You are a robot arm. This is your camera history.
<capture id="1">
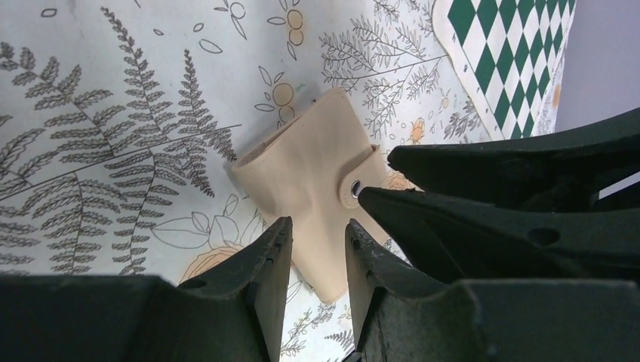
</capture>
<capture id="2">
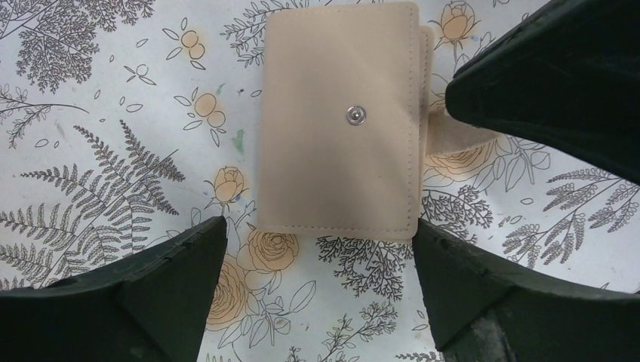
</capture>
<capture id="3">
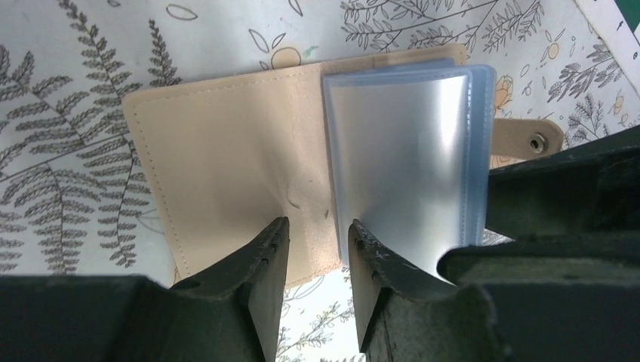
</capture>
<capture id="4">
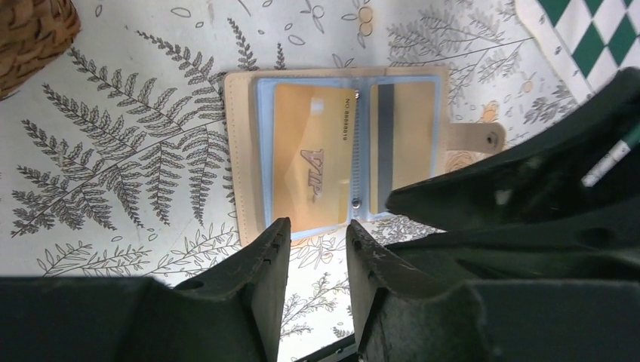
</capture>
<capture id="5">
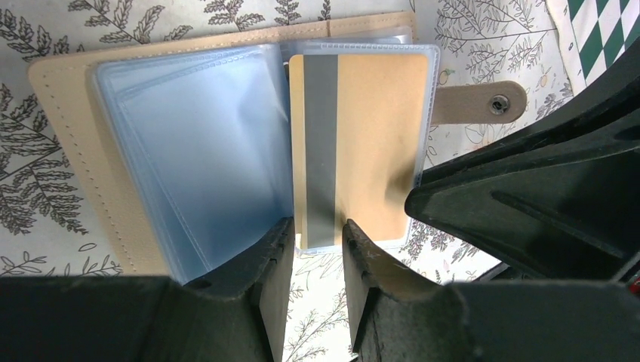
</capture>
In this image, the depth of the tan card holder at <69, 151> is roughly 10cm.
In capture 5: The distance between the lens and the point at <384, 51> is 12cm.
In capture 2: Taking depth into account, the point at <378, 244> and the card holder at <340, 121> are 6cm apart.
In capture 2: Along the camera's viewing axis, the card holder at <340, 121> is 14cm out.
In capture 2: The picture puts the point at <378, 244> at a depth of 16cm.
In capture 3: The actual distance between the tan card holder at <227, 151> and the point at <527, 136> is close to 14cm.
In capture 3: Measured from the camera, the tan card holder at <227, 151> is 13cm away.
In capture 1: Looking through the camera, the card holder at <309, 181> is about 16cm away.
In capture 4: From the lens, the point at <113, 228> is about 17cm away.
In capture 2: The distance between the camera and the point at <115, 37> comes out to 18cm.
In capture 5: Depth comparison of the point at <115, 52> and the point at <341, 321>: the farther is the point at <341, 321>.
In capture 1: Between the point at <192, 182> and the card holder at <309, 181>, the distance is 5cm.
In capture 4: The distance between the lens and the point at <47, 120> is 14cm.
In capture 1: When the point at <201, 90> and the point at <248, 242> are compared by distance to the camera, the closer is the point at <201, 90>.
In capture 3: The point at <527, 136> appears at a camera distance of 16cm.
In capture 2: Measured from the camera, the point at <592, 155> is 8cm away.
